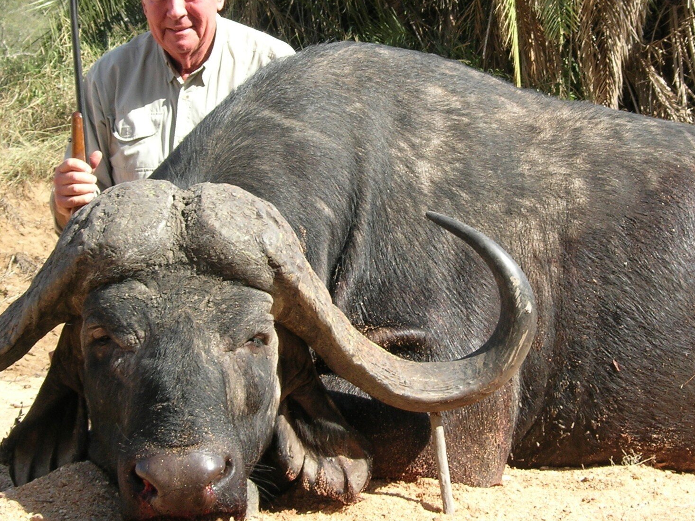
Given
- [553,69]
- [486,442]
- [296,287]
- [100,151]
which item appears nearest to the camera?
[296,287]

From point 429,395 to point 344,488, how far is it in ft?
1.78

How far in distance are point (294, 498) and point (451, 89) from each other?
6.33 feet

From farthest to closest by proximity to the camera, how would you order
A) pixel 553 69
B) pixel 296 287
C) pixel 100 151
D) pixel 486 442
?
pixel 553 69
pixel 100 151
pixel 486 442
pixel 296 287

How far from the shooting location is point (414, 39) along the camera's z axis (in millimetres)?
9650

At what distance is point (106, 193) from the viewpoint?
3792mm

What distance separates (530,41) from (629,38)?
889mm

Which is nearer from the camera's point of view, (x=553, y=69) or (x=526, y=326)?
(x=526, y=326)

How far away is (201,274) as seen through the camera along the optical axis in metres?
3.67

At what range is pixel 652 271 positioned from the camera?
16.0 feet

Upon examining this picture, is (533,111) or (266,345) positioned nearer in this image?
(266,345)

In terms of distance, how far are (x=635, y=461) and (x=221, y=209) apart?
235cm

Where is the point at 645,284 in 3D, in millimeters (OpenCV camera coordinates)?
(1290, 107, 4865)

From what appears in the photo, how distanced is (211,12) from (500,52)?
13.4ft

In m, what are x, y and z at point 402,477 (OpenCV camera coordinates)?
(0.22, 0.85, 4.50)

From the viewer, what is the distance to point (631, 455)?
195 inches

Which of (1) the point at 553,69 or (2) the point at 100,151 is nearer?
(2) the point at 100,151

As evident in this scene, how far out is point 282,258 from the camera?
3718 millimetres

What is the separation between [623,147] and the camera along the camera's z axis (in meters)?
5.15

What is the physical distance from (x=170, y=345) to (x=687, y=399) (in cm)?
244

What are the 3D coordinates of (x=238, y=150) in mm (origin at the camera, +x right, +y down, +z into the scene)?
(-423, -429, 4424)

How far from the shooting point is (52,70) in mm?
11250

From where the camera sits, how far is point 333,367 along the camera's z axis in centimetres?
398
